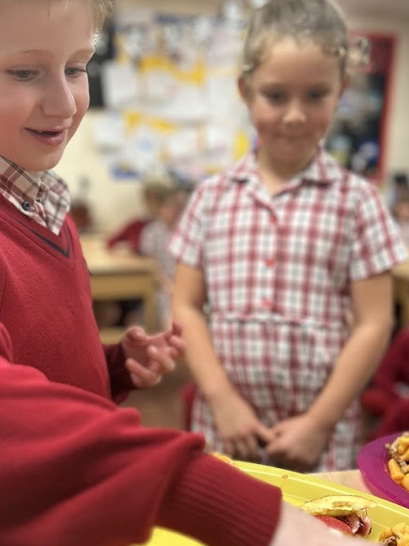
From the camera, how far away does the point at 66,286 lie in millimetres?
681

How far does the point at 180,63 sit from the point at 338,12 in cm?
457

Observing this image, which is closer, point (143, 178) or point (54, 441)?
point (54, 441)

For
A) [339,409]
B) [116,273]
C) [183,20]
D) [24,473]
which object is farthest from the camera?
[183,20]

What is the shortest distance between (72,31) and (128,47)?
504 centimetres

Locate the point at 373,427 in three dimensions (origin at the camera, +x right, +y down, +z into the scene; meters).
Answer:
(0.70, 0.64, 2.66)

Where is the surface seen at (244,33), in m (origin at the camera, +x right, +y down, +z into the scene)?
(0.07, -0.42, 1.19)

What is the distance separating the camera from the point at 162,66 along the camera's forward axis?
5436 mm

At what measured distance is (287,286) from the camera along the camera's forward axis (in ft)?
3.79

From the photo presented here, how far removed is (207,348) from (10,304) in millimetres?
649

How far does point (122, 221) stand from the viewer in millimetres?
5749

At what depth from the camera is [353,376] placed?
3.69ft

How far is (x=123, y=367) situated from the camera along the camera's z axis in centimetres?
83

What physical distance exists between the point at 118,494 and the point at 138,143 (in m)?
5.31

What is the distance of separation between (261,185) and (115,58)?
175 inches

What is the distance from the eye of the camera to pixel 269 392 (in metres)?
1.17

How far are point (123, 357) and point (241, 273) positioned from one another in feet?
1.32

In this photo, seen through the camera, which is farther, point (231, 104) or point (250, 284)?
point (231, 104)

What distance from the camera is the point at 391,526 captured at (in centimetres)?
66

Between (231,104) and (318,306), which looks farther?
(231,104)

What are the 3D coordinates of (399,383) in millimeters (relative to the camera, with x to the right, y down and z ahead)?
(800, 456, 2670)

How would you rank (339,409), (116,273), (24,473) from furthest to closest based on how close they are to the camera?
(116,273) → (339,409) → (24,473)

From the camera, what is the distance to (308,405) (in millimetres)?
1172
